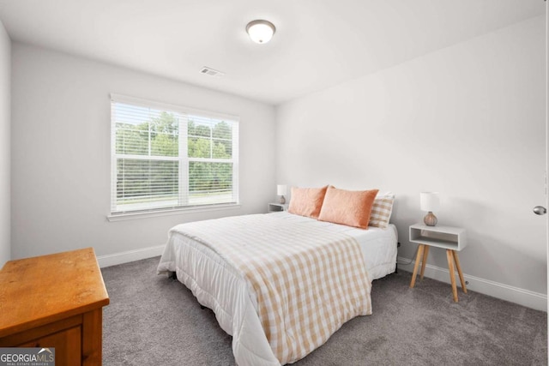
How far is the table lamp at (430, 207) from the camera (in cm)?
254.1
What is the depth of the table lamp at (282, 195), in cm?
436.7
